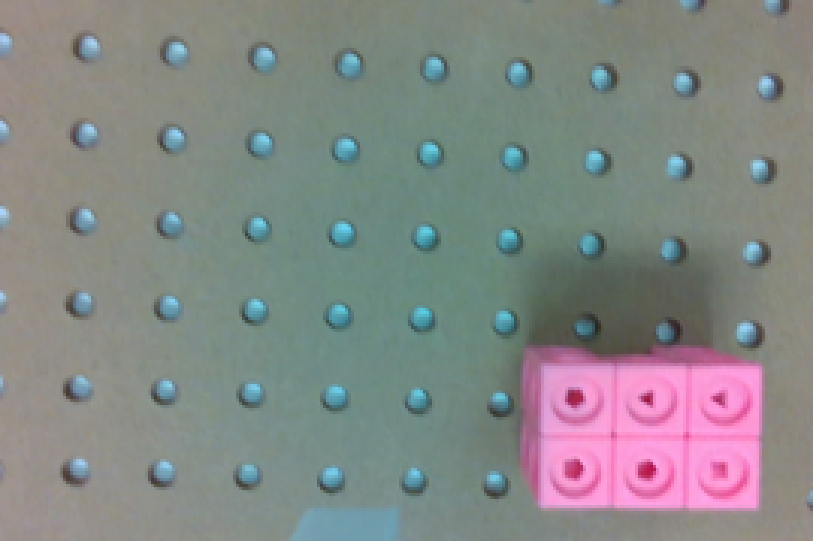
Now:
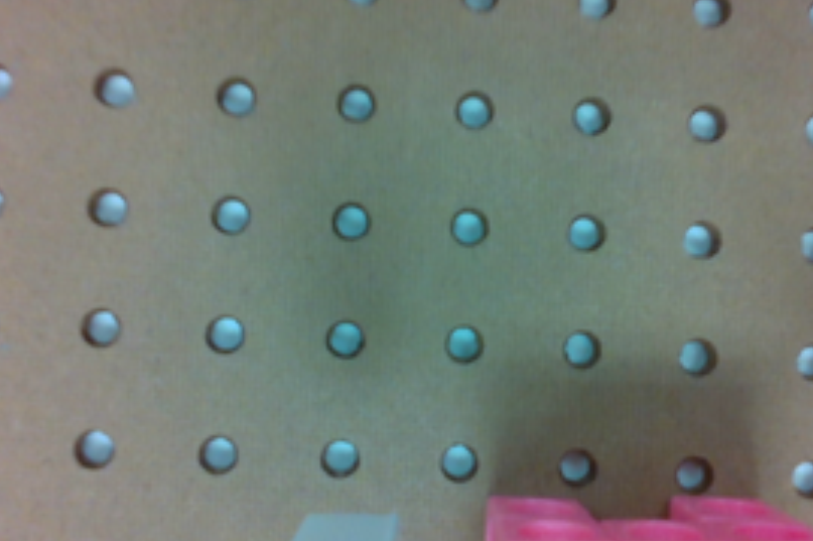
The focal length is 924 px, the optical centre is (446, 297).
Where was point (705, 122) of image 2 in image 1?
[685, 81]
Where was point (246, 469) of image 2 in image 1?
[358, 325]
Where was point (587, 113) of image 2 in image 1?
[600, 74]
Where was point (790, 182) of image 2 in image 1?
[744, 125]
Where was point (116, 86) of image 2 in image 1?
[264, 53]
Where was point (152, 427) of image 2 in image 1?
[294, 295]
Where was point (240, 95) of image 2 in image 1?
[352, 60]
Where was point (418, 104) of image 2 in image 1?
[479, 67]
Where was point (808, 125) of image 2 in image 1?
[759, 83]
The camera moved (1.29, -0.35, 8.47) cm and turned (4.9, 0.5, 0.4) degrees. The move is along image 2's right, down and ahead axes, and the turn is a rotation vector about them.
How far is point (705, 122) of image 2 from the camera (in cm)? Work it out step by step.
Same point in image 1: (685, 81)
Lens distortion: small
Corrected for the turn = (685, 81) rotated by (-4.9, -0.5, -0.4) degrees = (671, 162)
Parallax in y = 162 - 122 = 40 px
Pixels from centre = 162 - 297 = -135 px
Depth = (focal length * move down - pixels from centre * move ahead) / parallax = (924 * (-0.35) - (-135) * 8.47) / 40 = (-323.4 - (-1143.45)) / 40 = 820.05 / 40 = 20.5 cm
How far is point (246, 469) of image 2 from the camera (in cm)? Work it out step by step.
Same point in image 1: (358, 325)
Lens distortion: small
Corrected for the turn = (358, 325) rotated by (-4.9, -0.5, -0.4) degrees = (350, 405)
Parallax in x = 350 - 246 = 104 px
Pixels from centre = 350 - 446 = -96 px
Depth = (focal length * move right - pixels from centre * move ahead) / parallax = (924 * 1.29 - (-96) * 8.47) / 104 = (1191.96 - (-813.12)) / 104 = 2005.08 / 104 = 19.3 cm
